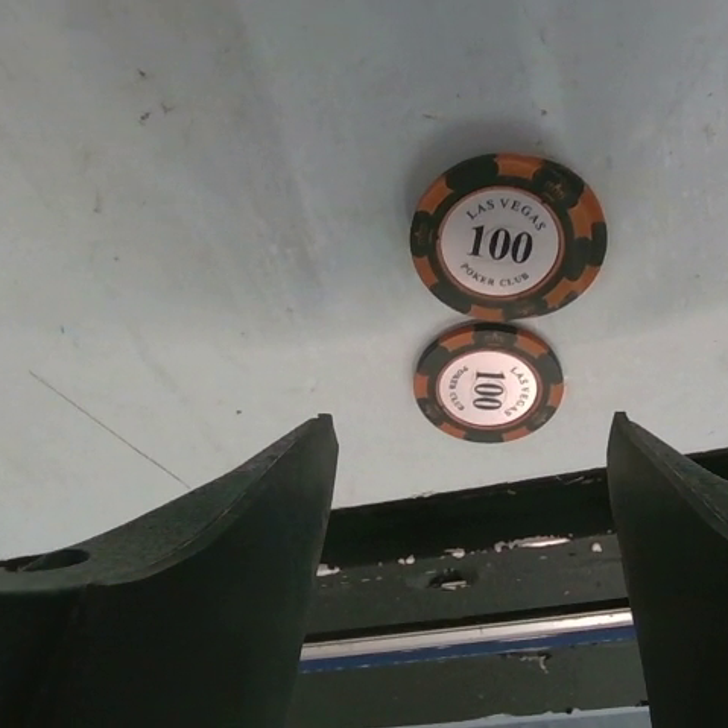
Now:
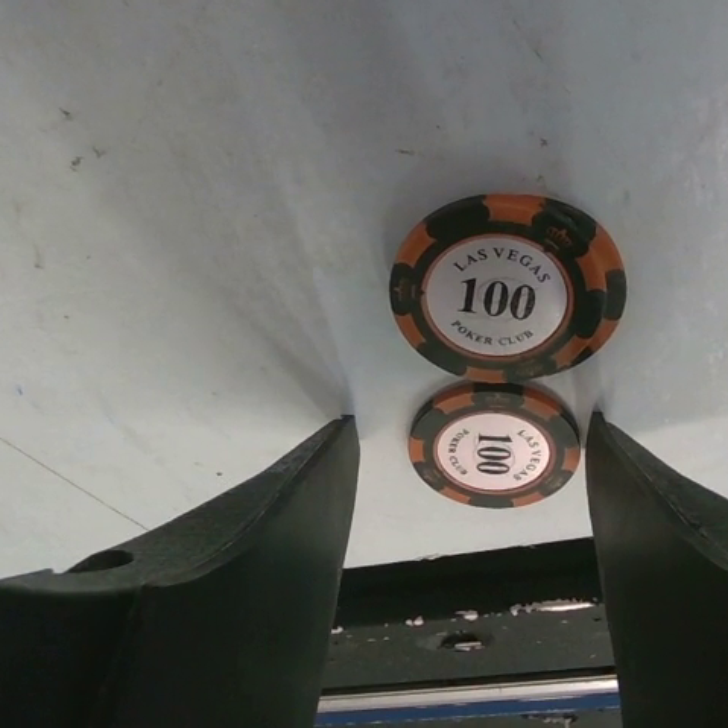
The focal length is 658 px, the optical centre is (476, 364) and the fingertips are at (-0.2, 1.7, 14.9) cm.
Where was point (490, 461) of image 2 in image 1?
[485, 397]
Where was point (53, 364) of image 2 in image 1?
[98, 303]
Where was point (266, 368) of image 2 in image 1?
[292, 309]
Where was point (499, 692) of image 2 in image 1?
[480, 633]
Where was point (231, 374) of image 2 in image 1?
[260, 315]
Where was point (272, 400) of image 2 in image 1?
[295, 340]
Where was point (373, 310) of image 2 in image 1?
[393, 254]
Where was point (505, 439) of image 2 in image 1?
[499, 376]
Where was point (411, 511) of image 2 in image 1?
[411, 448]
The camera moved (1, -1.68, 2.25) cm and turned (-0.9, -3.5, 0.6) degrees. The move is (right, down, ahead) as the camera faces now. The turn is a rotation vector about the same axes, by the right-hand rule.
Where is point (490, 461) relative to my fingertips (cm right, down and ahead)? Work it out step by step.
Same point in image 1: (485, 397)
Lens distortion: small
Without the rotation = (485, 397) rotated by (0.9, 3.5, -0.6) degrees = (526, 386)
Disparity in y = 386 − 461 = -75 px
Pixels from centre = 386 − 364 = 22 px
Depth = (focal length × move down − pixels from centre × move ahead) / disparity = (658 × (-1.68) − 22 × 2.25) / (-75) = (-1105.44 − 49.5) / (-75) = -1154.94 / (-75) = 15.4 cm
Right of the camera = (x − centre x) × depth / focal length = (490 − 476) × 15.4 / 658 = 0.3 cm
Down from the camera = (y − centre y) × depth / focal length = (461 − 364) × 15.4 / 658 = 2.3 cm
Offset = (right, down, depth) − fingertips = (0.3, 2.3, 15.4) − (-0.2, 1.7, 14.9) = (0.5, 0.6, 0.5) cm
Is that point where the fingertips would close? yes
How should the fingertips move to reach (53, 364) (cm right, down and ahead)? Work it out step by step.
Same point in image 1: (98, 303)
Lens distortion: small
Without the rotation = (98, 303) rotated by (0.9, 3.5, -0.6) degrees = (149, 298)
Disparity in x = 149 − 53 = 96 px
Pixels from centre = 149 − 476 = -327 px
Depth = (focal length × move right − pixels from centre × move ahead) / disparity = (658 × 1 − (-327) × 2.25) / 96 = (658 − (-735.75)) / 96 = 1393.75 / 96 = 14.5 cm
Right of the camera = (x − centre x) × depth / focal length = (53 − 476) × 14.5 / 658 = -9.3 cm
Down from the camera = (y − centre y) × depth / focal length = (364 − 364) × 14.5 / 658 = 0.0 cm
Offset = (right, down, depth) − fingertips = (-9.3, 0.0, 14.5) − (-0.2, 1.7, 14.9) = (-9.1, -1.7, -0.4) cm
Is that point where the fingertips would close? no
